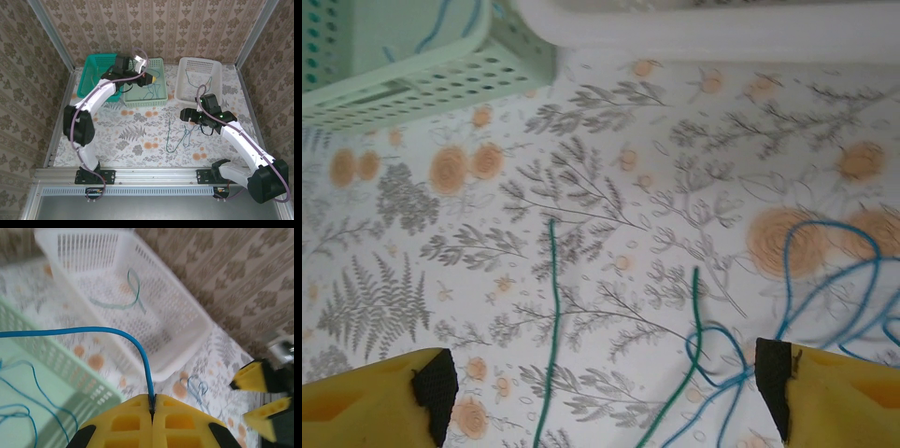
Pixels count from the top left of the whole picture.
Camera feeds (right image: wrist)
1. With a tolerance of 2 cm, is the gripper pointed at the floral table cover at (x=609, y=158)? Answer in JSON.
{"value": true}
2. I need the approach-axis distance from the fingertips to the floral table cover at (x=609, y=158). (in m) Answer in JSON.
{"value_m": 0.172}
